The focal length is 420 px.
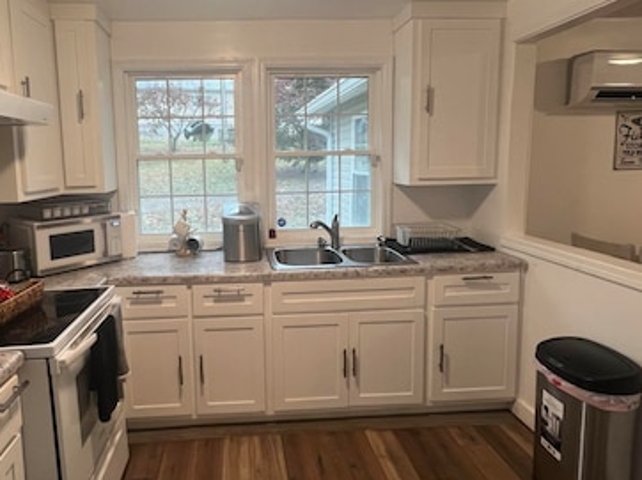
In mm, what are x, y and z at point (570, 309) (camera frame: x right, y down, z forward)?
(1180, 322, 2319)

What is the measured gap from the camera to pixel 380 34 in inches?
110

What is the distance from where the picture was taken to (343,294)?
2.40 m

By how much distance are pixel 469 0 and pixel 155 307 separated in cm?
248

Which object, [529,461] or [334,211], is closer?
[529,461]

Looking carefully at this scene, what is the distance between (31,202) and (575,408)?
2.87m

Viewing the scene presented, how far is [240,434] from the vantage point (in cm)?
239

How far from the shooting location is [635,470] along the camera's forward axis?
203 centimetres

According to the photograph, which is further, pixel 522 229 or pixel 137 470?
pixel 522 229

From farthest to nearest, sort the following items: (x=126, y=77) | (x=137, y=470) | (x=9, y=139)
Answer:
(x=126, y=77) → (x=137, y=470) → (x=9, y=139)

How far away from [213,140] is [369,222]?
123cm

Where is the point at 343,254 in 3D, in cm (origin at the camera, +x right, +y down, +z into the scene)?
(11, 8, 278)

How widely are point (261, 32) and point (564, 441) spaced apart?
8.72ft

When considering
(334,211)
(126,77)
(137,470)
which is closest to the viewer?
(137,470)

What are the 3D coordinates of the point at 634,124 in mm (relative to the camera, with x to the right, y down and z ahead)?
(1996, -776, 3081)

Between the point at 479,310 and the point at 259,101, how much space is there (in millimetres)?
1841

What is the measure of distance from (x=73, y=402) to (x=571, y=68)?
3250 millimetres

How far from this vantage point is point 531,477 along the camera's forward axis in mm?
2249

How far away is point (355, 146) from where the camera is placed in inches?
118

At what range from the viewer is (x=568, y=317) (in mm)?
2338

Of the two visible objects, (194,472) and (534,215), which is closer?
(194,472)

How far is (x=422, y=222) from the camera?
3.07m

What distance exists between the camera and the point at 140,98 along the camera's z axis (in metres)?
2.63
